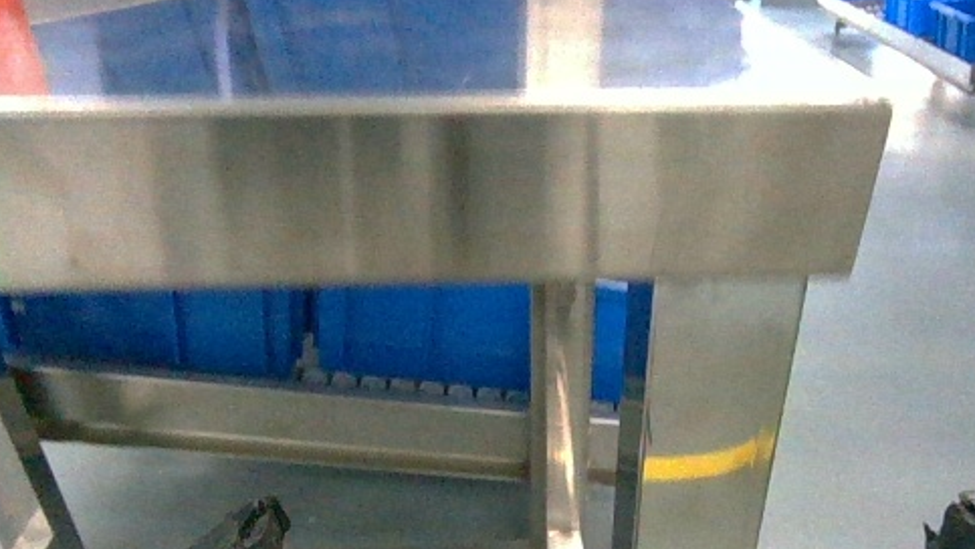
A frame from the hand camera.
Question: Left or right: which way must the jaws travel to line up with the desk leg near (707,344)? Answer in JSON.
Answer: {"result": "right"}

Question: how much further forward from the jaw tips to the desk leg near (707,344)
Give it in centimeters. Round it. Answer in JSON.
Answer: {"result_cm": 11}

